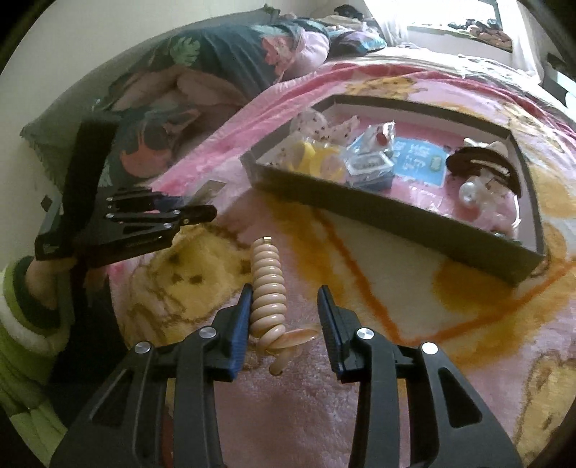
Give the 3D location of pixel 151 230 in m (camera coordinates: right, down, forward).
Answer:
(-0.099, -0.004, 0.141)

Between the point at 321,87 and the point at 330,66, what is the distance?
0.577ft

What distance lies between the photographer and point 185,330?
15.5 cm

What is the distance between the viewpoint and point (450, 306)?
0.111m

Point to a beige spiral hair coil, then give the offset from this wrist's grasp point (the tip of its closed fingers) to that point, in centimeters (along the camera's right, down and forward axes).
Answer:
(268, 284), offset (-1.0, -1.2, -1.8)

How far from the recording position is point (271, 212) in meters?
0.218

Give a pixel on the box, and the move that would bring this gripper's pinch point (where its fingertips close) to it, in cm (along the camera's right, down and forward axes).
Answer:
(360, 216), offset (6.0, -5.3, 4.4)

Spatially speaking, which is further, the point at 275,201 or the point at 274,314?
the point at 275,201

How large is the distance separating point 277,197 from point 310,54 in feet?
2.392

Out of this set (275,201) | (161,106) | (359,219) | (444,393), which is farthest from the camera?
(161,106)

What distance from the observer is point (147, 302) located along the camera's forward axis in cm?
19.1

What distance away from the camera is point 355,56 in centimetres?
84.9

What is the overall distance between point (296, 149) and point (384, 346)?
21.1cm

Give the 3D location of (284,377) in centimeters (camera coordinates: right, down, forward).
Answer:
(-0.1, 8.6, 11.5)

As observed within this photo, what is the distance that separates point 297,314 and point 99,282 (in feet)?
0.617

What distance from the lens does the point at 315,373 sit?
11.3 centimetres

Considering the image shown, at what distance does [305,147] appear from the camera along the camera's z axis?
0.208 metres

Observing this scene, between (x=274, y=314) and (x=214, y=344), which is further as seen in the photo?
(x=274, y=314)

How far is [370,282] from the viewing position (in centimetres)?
14.3
